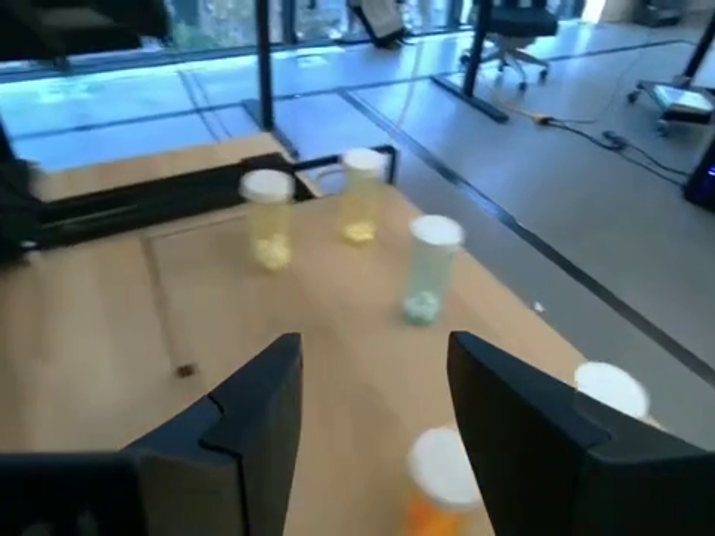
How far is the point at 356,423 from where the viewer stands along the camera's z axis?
0.771ft

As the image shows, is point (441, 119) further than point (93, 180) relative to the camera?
Yes

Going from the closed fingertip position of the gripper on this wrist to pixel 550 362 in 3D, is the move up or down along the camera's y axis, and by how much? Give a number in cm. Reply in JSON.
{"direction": "down", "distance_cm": 3.5}

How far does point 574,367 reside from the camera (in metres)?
0.273

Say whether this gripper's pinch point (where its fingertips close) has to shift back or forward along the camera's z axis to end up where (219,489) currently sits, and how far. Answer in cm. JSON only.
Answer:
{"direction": "back", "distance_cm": 5.8}

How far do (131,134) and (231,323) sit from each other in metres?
2.620

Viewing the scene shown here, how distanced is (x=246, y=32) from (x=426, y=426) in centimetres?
378.0

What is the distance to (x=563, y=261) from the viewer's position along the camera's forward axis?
198.2 cm

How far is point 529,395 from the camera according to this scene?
75mm

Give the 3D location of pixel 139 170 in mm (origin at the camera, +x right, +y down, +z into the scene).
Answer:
(-308, -138, 665)

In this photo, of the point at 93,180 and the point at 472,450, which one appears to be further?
the point at 93,180

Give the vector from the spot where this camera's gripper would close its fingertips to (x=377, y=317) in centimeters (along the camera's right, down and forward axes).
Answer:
(0.6, 1.1, 18.0)

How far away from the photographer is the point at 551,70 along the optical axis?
3.727m

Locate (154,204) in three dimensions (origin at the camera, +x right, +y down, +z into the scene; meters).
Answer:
(-0.256, -0.080, 0.594)

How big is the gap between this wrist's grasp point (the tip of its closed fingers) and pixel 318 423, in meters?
0.138

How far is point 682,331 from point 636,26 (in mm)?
4355

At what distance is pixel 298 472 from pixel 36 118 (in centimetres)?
308.6

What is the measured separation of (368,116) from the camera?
114.53 inches

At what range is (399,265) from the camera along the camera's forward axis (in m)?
0.328

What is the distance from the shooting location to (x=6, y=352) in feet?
1.377

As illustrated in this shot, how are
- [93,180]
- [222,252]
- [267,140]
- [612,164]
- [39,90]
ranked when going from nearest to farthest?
[222,252] < [93,180] < [267,140] < [612,164] < [39,90]

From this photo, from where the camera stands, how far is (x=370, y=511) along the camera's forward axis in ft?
0.668

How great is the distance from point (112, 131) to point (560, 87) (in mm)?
2986

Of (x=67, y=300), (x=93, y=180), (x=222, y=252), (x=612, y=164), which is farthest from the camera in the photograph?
(x=612, y=164)

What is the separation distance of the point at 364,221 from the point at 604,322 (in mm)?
1658

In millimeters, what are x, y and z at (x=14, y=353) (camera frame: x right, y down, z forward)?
(-310, 77, 419)

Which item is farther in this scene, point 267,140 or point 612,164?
point 612,164
